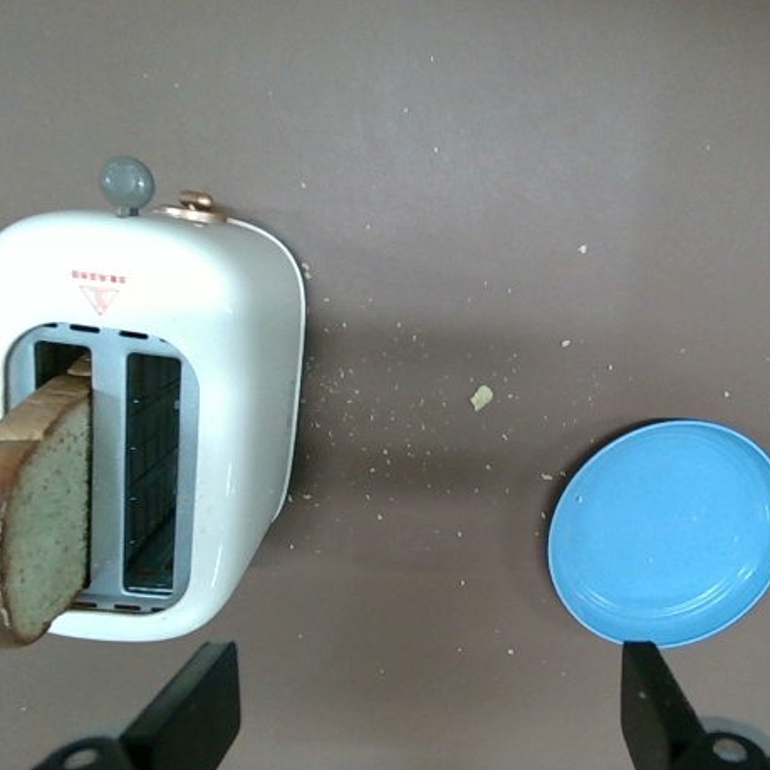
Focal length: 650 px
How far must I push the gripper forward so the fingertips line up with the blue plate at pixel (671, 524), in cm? 36.2
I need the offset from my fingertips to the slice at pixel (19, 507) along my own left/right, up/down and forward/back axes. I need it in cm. left: 17.2, up: 1.5 and forward: 9.6
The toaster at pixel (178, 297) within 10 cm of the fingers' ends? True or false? False
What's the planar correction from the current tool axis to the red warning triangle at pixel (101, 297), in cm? left: 16.0 and up: 10.2
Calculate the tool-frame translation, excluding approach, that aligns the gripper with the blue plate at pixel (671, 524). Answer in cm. right: 17.1 and down: 6.3
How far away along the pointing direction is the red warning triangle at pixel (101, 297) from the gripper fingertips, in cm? 14.0
